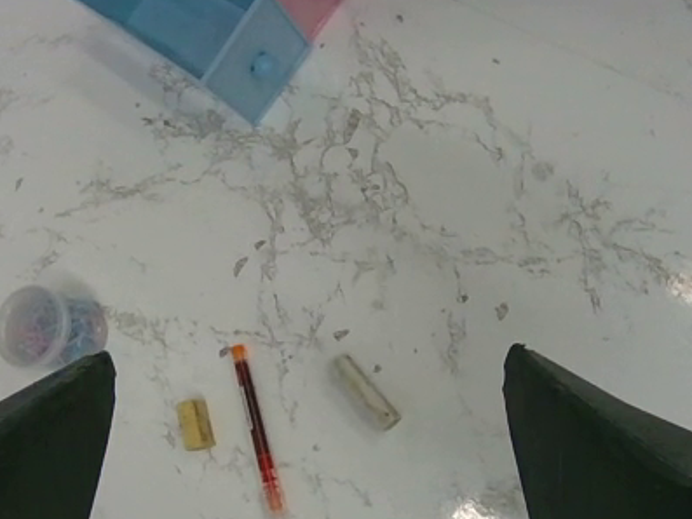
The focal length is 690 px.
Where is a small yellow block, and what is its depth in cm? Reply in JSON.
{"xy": [196, 429], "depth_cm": 45.4}
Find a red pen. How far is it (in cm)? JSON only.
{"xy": [274, 497], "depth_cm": 44.1}
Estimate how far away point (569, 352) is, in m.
0.40
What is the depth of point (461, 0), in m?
0.47
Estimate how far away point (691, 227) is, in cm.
39.5
